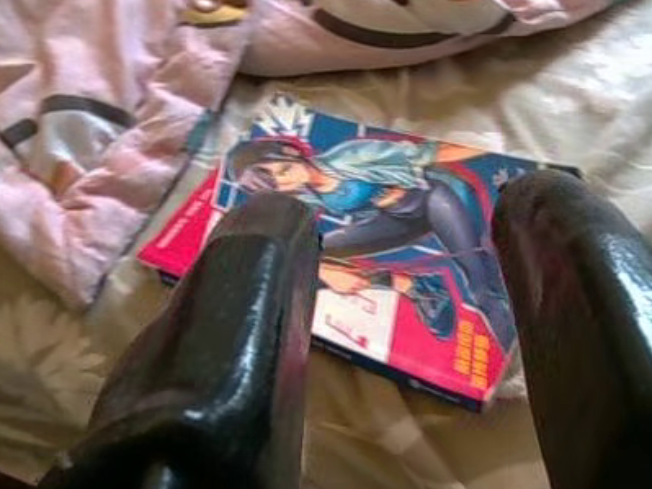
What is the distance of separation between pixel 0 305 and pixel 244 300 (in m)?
0.390

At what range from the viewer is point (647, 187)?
37.1 cm

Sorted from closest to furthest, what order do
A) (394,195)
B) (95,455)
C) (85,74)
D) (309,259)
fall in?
1. (95,455)
2. (309,259)
3. (394,195)
4. (85,74)

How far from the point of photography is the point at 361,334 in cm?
32.1

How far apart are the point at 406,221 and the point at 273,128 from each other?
0.118 metres

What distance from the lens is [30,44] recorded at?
45.1cm

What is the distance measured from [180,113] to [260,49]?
0.076 metres

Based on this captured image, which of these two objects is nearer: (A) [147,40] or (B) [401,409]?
(B) [401,409]

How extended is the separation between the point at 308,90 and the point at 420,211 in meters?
0.151

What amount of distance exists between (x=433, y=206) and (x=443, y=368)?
10.3cm

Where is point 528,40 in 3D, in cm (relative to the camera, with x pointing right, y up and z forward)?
(14.5, 14.6, 46.8)

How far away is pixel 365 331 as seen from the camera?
321 millimetres

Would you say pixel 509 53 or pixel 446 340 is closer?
pixel 446 340

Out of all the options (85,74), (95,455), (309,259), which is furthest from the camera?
(85,74)

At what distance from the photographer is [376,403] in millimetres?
314

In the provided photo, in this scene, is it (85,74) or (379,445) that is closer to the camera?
(379,445)

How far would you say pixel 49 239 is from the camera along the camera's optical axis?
1.273 ft

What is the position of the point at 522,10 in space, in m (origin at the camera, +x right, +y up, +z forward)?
(0.130, 0.154, 0.433)

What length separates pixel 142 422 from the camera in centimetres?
6.9

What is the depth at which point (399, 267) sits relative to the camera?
34.4cm

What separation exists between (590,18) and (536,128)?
126mm

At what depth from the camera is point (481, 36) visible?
1.444ft

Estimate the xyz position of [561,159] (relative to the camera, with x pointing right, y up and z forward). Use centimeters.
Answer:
(14.5, 5.2, 39.5)
